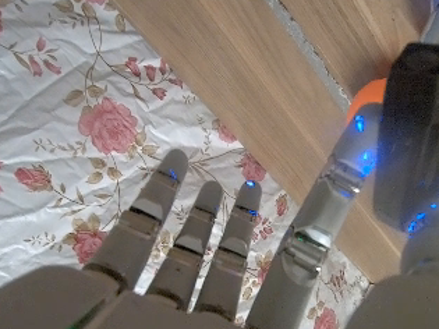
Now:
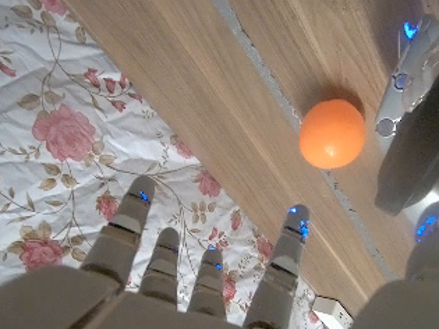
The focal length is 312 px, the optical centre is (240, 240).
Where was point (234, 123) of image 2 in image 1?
[276, 105]
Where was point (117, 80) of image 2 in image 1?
[157, 66]
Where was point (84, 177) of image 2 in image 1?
[128, 169]
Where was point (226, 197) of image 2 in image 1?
[271, 181]
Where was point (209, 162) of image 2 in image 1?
[253, 146]
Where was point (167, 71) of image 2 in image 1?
[205, 54]
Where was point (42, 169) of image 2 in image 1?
[89, 163]
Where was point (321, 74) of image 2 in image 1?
[373, 46]
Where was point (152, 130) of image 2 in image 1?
[193, 116]
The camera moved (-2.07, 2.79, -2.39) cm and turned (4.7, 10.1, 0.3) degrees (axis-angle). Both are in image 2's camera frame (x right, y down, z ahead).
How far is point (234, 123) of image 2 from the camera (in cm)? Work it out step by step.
Same point in image 1: (276, 105)
Lens distortion: small, but non-square pixels can throw off triangulation
Estimated depth: about 49.1 cm
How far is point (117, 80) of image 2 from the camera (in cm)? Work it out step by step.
Same point in image 1: (157, 66)
Lens distortion: small, but non-square pixels can throw off triangulation
Estimated depth: about 52.8 cm
